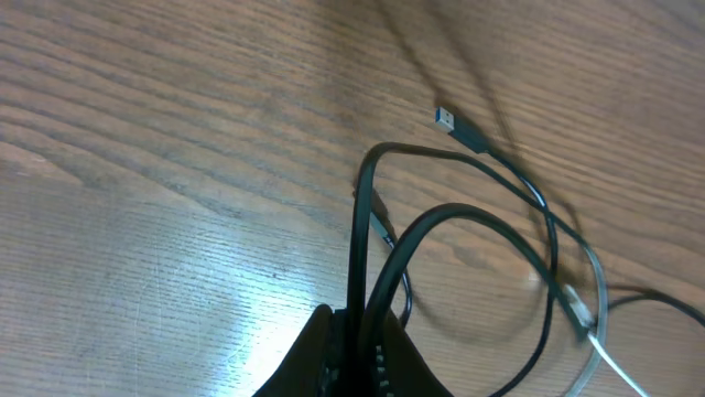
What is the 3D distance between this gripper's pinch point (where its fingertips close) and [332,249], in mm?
148

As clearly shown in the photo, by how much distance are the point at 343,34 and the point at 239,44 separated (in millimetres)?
62

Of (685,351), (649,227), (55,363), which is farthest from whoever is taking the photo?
(685,351)

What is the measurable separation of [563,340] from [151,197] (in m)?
0.319

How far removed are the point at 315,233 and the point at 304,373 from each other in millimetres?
178

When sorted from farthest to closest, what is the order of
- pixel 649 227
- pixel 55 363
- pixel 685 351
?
pixel 685 351 > pixel 649 227 > pixel 55 363

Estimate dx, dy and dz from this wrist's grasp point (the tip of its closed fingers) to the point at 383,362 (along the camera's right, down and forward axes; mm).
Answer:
(6, -3, -29)

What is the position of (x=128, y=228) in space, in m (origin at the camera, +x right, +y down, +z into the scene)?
(-0.141, 0.019, 0.221)

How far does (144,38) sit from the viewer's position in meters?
0.203

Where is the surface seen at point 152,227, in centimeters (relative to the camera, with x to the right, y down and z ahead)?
(-12.7, 1.8, 22.3)

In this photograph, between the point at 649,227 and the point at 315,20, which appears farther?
the point at 649,227

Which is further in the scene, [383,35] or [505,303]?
[505,303]

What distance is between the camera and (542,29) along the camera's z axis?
235 millimetres

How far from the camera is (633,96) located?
253 mm

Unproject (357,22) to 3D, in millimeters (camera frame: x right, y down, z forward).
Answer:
(1, -107, 217)

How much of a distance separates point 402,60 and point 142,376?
10.68 inches

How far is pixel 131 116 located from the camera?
0.686ft

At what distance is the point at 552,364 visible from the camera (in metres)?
0.286

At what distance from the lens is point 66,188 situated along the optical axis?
211 mm

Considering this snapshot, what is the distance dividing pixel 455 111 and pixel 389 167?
2.24 inches

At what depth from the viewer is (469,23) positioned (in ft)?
0.746

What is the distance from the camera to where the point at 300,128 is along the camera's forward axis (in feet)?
0.735

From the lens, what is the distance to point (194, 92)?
0.694 ft

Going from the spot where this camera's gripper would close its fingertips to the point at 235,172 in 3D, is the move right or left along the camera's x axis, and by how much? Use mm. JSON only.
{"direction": "left", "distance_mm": 74}

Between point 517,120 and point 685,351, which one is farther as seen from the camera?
point 685,351

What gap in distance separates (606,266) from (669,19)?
0.592 feet

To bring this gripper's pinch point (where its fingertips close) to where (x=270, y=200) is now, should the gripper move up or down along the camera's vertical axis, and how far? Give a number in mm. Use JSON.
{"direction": "up", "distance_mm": 33}
